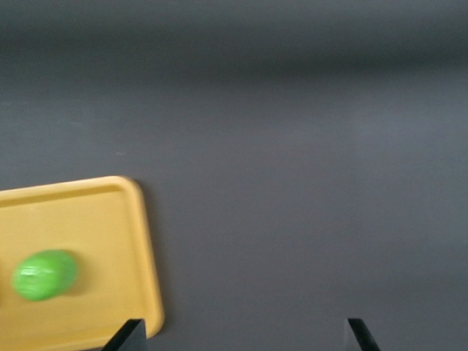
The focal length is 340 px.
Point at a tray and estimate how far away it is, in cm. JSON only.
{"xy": [93, 219], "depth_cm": 55.0}
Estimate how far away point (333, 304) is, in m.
0.604
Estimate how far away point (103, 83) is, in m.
0.535
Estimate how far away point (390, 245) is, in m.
0.605
